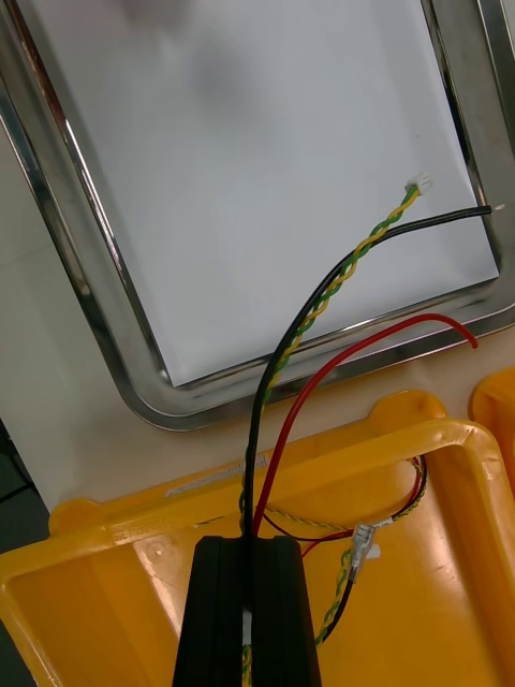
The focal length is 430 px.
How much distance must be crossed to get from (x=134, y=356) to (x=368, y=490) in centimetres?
17.9

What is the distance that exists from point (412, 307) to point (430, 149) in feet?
0.30

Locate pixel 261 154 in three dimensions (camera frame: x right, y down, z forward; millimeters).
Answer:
(8, -111, 248)

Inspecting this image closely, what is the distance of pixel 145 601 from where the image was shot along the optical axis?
0.33 metres

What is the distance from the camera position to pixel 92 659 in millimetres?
297

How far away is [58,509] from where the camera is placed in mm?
307

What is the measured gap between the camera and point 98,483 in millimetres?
309

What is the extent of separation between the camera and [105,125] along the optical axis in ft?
0.83

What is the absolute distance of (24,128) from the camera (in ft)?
0.76

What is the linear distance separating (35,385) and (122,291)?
0.334ft

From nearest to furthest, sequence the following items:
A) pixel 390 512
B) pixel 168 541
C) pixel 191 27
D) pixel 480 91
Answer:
pixel 480 91 → pixel 191 27 → pixel 390 512 → pixel 168 541

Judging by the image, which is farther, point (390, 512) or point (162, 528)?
point (390, 512)

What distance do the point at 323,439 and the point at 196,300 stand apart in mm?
121

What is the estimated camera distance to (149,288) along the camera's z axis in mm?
271

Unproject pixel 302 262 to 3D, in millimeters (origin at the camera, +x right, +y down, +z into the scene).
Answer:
(33, -49, 259)

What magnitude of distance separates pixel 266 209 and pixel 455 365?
0.504 feet

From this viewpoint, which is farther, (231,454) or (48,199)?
(231,454)

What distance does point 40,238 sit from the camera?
27.4 cm

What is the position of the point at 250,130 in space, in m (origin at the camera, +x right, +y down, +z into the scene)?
(0.001, -0.124, 0.245)

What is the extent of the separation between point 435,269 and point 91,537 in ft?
0.83

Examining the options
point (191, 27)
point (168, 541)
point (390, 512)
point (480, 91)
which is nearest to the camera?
point (480, 91)

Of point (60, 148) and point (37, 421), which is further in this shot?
point (37, 421)

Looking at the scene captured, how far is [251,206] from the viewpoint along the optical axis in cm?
25.4
